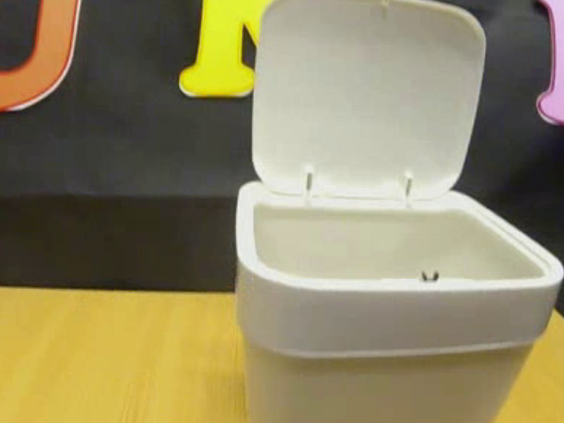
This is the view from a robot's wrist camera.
Range to the spot at pixel 35,129?
1. 0.23 m
2. 0.14 m
3. 0.59 m
4. 0.37 m
3. 0.59 m
Relative to the spot at pixel 429,301, how far back does the wooden table at 54,412 sit?
1. 0.08 m
2. 0.02 m
3. 0.04 m
4. 0.17 m
4. 0.17 m
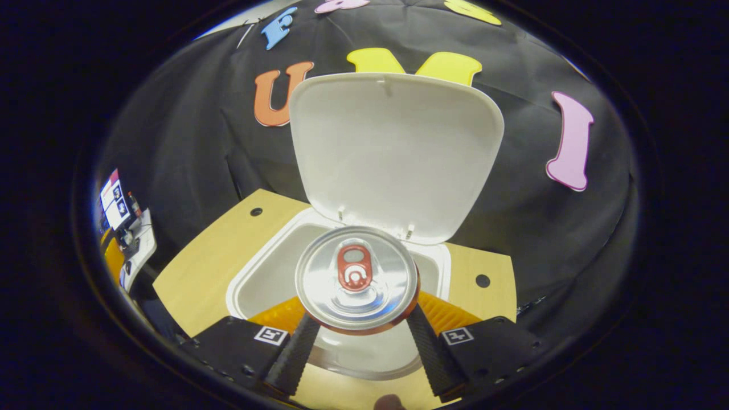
Range to the raised lid at 393,154?
1. 0.31 m
2. 0.22 m
3. 0.15 m
4. 0.44 m
3. 0.15 m
Relative to the red pop can at 356,279, how far back does the spot at pixel 417,122 sit, in meters?
0.03 m
